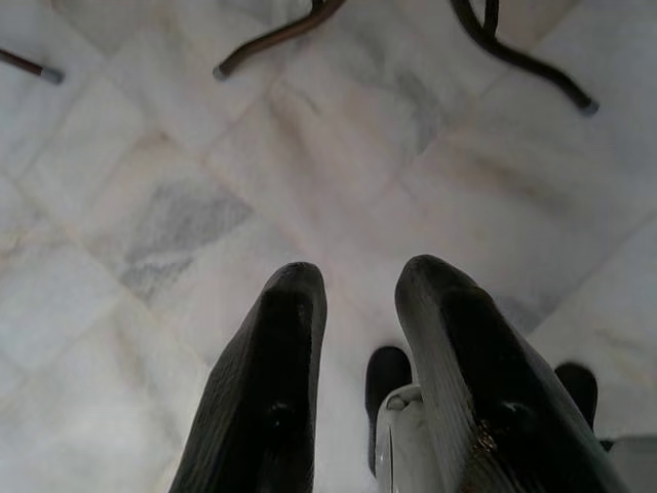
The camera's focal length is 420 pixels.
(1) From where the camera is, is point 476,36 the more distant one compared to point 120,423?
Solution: no
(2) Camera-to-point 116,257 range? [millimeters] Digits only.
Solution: 724
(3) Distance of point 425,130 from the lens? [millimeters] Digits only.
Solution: 690
